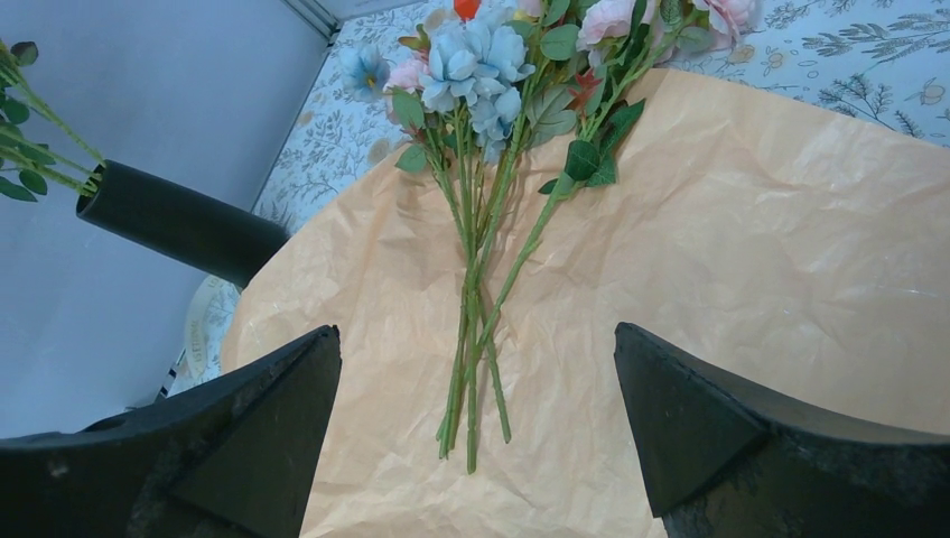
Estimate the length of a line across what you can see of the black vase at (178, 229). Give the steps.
Physical size ≈ 8.2 cm
Edge pixels: (167, 256), (194, 191)
Size in the image = √((194 - 167)² + (256 - 191)²) = 70 px
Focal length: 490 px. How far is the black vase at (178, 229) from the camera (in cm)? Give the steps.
Distance from the camera = focal length × physical size / size in the image = 490 × 8.2 / 70 = 57.4 cm
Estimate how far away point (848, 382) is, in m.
0.252
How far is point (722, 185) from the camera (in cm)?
31.6
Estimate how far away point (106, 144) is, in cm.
67.2
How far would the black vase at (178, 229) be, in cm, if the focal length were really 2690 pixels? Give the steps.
Distance from the camera = focal length × physical size / size in the image = 2690 × 8.2 / 70 = 315.1 cm
